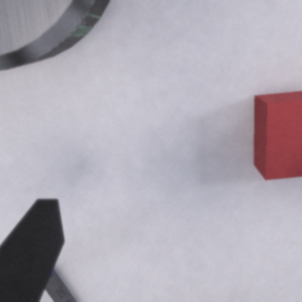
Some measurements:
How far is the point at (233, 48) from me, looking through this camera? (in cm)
That's 12.2 cm.
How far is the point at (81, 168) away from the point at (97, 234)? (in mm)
approx 35 mm
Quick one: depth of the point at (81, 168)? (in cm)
Around 14.0 cm.
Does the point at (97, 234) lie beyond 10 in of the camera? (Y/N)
N
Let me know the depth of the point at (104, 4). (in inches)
4.1 in, roughly.
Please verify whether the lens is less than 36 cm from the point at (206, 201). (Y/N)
Y
